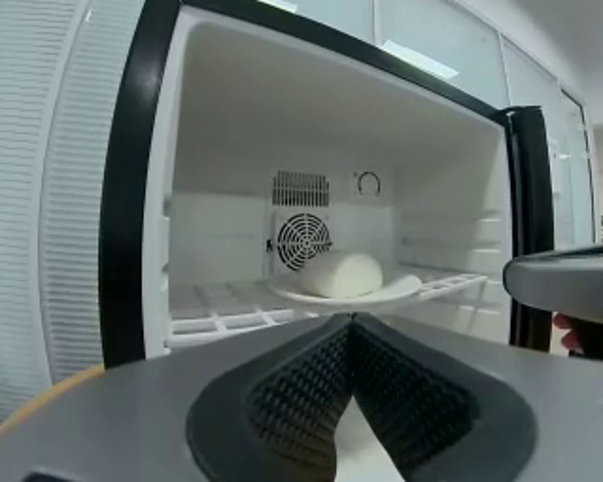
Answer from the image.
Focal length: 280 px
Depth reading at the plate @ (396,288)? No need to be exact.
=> About 272 millimetres.
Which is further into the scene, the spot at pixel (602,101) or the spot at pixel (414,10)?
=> The spot at pixel (602,101).
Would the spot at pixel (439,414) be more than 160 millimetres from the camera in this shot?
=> No.
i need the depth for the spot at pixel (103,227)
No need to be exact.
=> About 126 millimetres.
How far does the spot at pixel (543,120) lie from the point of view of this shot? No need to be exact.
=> About 253 millimetres.
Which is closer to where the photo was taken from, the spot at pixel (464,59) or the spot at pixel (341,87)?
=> The spot at pixel (341,87).
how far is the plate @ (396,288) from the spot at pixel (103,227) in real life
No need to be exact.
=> About 241 millimetres.
